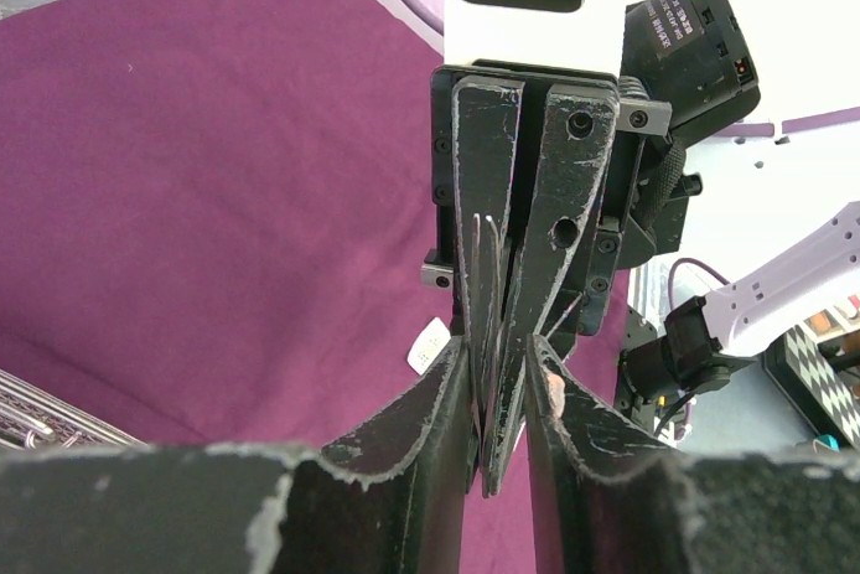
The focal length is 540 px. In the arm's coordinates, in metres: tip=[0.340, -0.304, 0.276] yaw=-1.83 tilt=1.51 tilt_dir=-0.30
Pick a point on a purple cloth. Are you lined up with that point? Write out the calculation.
Purple cloth: pixel (200, 217)
Spot straight below the gripper: (484, 352)
Offset right in the image ≈ -0.083 m
Offset up in the image ≈ 0.190 m
Image right, in the arm's axes = (cos(yaw), sin(yaw)) = (cos(-1.83), sin(-1.83)) = (-0.256, -0.967)
Image up, in the arm's axes = (-sin(yaw), cos(yaw)) = (0.967, -0.256)
Move = offset right * image right + offset up * image up = -0.083 * (-0.256, -0.967) + 0.190 * (0.967, -0.256) = (0.205, 0.032) m
Target = tip + move = (0.340, -0.304) + (0.205, 0.032) = (0.545, -0.272) m
Distance to move = sqrt(0.205^2 + 0.032^2) = 0.207 m
Lined up (within 0.02 m)? 0.207 >= 0.02, so no
